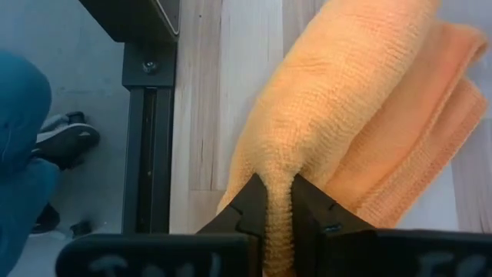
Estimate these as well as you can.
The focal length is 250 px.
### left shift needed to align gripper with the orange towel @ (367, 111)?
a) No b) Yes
a)

